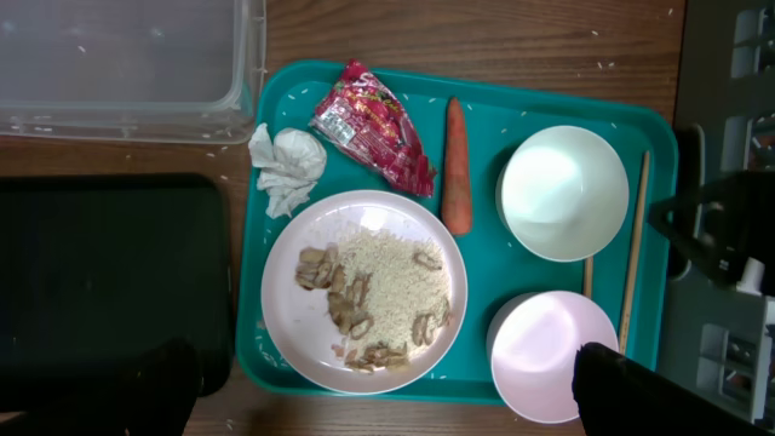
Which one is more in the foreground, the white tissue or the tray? the white tissue
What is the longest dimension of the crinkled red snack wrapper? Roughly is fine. ~11 centimeters
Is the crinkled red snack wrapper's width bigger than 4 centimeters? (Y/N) Y
